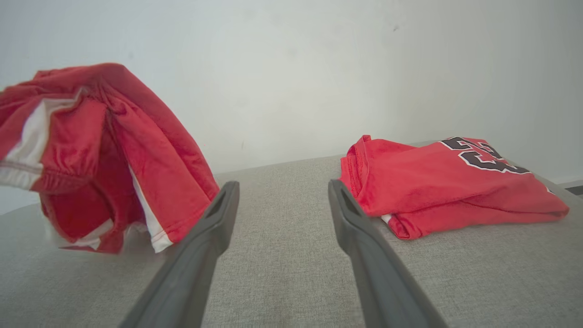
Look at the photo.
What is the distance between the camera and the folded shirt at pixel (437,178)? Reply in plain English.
Depth: 23.8 cm.
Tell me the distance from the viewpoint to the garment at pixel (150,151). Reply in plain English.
It's about 22.3 cm away.
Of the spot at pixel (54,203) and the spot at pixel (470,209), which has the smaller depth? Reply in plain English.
It looks like the spot at pixel (54,203) is nearer.
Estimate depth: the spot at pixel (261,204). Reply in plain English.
The depth is 30.0 cm.
